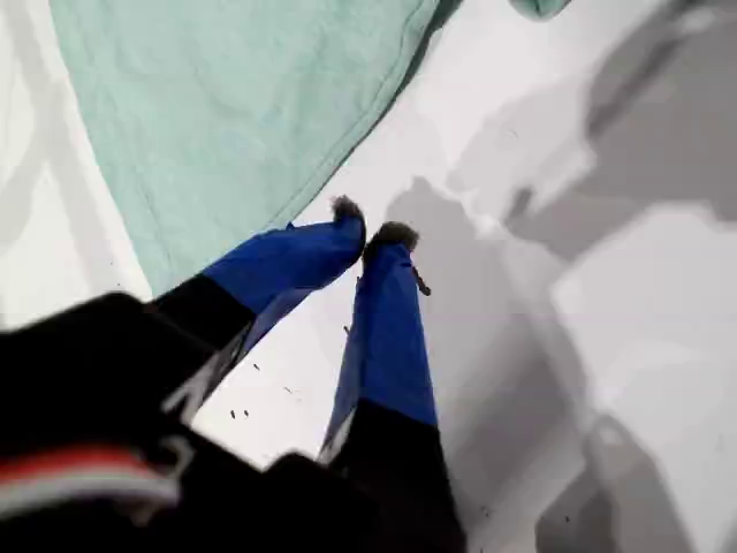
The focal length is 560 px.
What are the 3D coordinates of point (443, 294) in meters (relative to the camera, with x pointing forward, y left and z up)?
(0.194, -0.027, -0.006)

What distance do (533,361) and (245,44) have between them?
0.536 feet

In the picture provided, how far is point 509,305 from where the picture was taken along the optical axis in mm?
182

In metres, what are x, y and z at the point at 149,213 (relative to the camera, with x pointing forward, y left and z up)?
(0.278, 0.106, 0.031)

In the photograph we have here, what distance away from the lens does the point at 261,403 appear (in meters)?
0.246

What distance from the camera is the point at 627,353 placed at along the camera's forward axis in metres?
0.164

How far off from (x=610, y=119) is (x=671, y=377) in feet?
0.243

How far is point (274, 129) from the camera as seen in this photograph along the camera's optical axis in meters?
0.227

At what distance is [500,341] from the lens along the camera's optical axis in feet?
0.606

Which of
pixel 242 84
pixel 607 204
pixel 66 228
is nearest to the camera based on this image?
pixel 607 204

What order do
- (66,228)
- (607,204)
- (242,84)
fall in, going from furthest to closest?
(66,228)
(242,84)
(607,204)

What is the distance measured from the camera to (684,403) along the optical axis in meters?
0.157

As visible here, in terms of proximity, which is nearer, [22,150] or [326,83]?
[326,83]

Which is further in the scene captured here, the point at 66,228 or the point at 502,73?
the point at 66,228

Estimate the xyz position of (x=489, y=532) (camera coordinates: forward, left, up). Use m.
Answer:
(0.193, -0.042, -0.087)

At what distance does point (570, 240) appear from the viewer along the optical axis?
0.555 ft

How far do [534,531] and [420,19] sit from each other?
16.9 cm

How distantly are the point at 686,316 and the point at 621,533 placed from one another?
0.224 feet

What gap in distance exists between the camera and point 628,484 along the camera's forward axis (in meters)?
0.167

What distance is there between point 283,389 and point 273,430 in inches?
0.77

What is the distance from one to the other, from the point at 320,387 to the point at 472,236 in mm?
89

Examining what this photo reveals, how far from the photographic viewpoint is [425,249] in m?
0.196

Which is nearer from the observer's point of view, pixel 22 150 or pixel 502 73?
pixel 502 73
